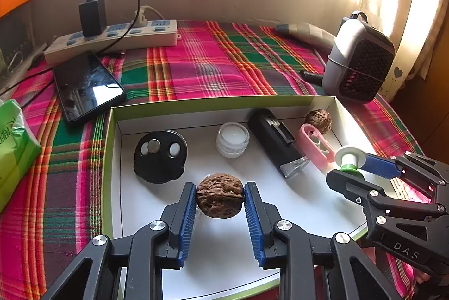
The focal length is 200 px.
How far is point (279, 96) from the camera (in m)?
0.183
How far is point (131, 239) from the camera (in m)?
0.072
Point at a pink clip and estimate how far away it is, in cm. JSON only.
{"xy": [315, 145], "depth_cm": 17.2}
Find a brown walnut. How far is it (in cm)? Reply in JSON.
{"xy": [219, 199], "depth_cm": 10.9}
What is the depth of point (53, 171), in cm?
13.0
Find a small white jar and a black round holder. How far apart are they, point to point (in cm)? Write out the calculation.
Small white jar: at (233, 140), depth ≈ 16.0 cm
Black round holder: at (160, 156), depth ≈ 13.5 cm
Offset in the image plane ≈ 5.4 cm
Depth offset = 16.0 - 13.5 = 2.5 cm
Total distance = sqrt(offset in the image plane^2 + depth offset^2) = sqrt(5.4^2 + 2.5^2) = 6.0 cm
